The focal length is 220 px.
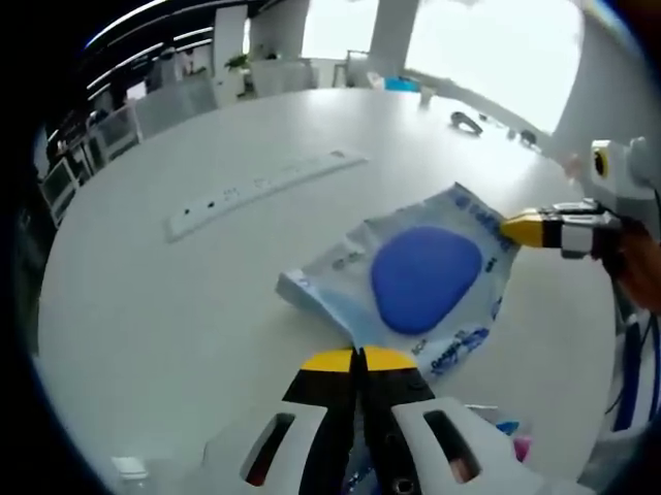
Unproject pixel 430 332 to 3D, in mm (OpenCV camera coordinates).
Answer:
(53, 52, 134)

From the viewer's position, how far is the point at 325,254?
16.0 cm

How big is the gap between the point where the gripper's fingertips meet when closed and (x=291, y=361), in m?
0.046

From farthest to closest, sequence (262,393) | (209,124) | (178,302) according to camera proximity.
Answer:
1. (209,124)
2. (178,302)
3. (262,393)

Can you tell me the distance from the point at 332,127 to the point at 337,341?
1.350 ft

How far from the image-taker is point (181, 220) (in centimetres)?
19.9

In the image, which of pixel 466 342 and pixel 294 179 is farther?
pixel 294 179

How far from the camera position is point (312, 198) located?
9.49 inches

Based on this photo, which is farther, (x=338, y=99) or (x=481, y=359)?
(x=338, y=99)

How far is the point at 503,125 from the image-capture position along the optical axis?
40.01 inches

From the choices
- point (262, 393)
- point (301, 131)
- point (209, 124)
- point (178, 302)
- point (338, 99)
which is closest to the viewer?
point (262, 393)

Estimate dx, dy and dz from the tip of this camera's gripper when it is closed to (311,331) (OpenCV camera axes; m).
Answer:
(-0.027, 0.005, 0.026)

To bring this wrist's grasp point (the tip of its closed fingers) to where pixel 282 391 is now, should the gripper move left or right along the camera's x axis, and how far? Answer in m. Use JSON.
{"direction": "left", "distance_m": 0.043}

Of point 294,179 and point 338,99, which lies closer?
point 294,179

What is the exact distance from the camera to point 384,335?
0.430 feet

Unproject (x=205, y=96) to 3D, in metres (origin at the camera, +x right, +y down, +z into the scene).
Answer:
(-0.772, -0.832, 0.726)

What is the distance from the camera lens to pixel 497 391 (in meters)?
0.127

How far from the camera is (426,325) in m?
0.134

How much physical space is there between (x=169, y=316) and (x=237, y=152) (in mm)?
284

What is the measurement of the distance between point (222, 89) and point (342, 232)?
285.5 cm

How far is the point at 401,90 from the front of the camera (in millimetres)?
1251

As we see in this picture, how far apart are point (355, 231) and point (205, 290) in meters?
0.139

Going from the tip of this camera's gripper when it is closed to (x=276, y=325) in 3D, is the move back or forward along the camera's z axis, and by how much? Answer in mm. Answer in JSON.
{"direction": "forward", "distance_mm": 24}

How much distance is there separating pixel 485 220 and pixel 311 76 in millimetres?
1454

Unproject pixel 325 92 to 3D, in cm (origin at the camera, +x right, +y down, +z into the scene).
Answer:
(-9.9, -61.9, 66.6)

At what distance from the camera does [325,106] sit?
1.673 feet

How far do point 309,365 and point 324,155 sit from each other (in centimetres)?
30.2
